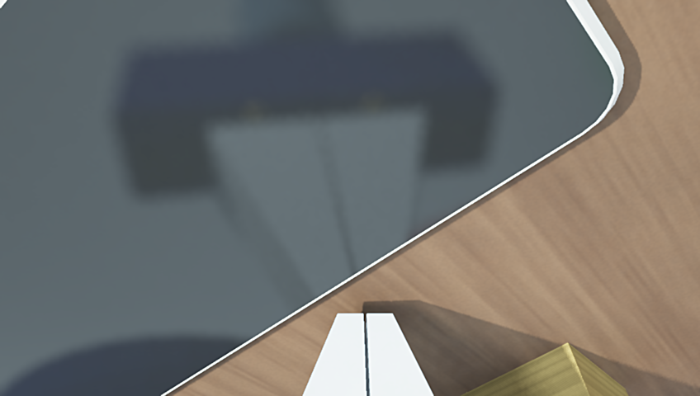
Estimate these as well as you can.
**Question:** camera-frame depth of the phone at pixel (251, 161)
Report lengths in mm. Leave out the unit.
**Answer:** 89

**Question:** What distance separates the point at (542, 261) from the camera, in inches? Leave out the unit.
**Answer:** 4.9

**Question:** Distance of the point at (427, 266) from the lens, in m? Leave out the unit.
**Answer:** 0.122

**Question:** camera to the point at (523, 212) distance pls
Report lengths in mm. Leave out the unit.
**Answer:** 114

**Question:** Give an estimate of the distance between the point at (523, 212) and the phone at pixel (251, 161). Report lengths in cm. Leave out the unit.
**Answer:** 5.3

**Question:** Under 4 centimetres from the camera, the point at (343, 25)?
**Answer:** No

